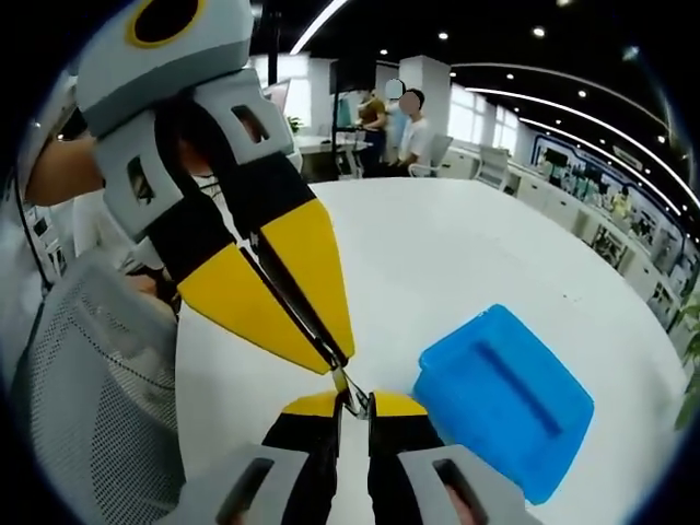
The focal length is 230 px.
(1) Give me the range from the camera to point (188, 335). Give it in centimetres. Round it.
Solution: Roughly 22 cm.
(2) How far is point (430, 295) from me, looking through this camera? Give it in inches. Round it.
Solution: The camera is 12 in from point (430, 295).
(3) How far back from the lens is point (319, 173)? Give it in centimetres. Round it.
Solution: Somewhere near 216 cm.
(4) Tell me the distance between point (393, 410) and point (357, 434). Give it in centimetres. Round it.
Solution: That's roughly 11 cm.
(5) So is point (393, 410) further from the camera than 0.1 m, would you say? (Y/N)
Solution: N.
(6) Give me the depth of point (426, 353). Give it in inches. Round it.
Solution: Approximately 6 in.
